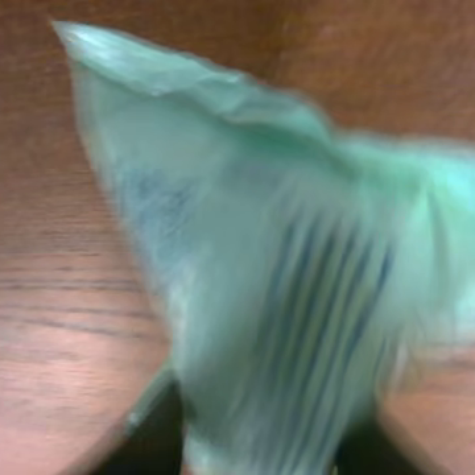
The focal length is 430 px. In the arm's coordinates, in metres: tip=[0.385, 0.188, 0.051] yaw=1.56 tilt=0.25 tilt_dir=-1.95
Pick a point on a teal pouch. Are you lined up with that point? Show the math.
Teal pouch: at (343, 248)
Where the gripper would land: (293, 280)
Gap right in the picture ≈ 0.016 m
Gap up in the picture ≈ 0.014 m
Picture right, in the arm's axes = (cos(yaw), sin(yaw)) = (cos(1.56), sin(1.56)) = (0.011, 1.000)
Picture up, in the arm's axes = (-sin(yaw), cos(yaw)) = (-1.000, 0.011)
Move = gap right × picture right + gap up × picture up = 0.016 × (0.011, 1.000) + 0.014 × (-1.000, 0.011) = (-0.014, 0.016) m
Goal = tip + move = (0.385, 0.188) + (-0.014, 0.016) = (0.371, 0.204) m
Distance to move = √((-0.014)² + 0.016²) = 0.021 m
Lined up (within 0.02 m)? 0.021 ≥ 0.02, so no
